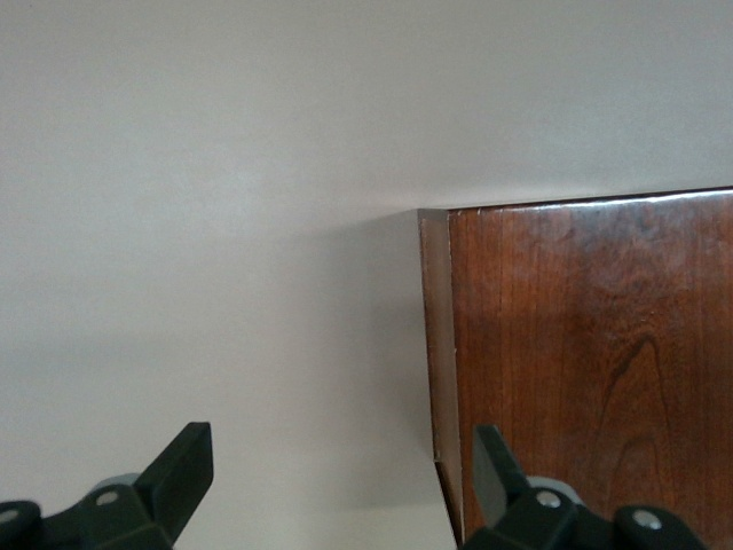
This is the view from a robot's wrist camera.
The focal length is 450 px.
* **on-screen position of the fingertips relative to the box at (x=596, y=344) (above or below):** below
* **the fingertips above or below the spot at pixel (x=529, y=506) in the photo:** above
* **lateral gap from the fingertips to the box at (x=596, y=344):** right: 20 cm
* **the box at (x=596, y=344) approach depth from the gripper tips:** 20 cm
